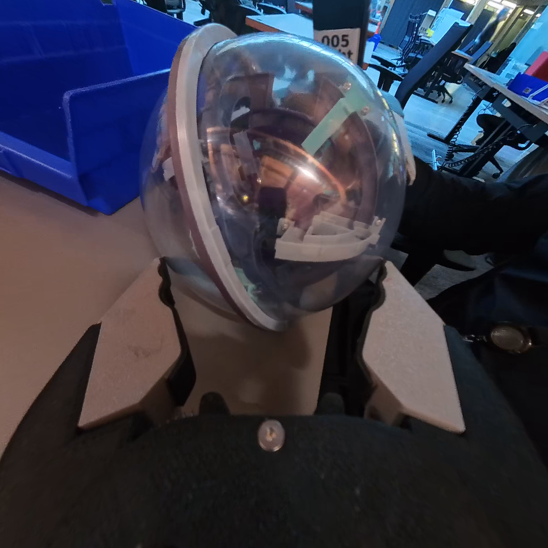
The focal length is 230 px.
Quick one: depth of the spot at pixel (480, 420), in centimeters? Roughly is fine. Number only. 6
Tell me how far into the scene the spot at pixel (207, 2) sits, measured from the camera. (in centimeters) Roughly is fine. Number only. 340
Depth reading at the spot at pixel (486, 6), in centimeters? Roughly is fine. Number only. 465
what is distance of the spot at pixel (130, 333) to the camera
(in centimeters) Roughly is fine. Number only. 8
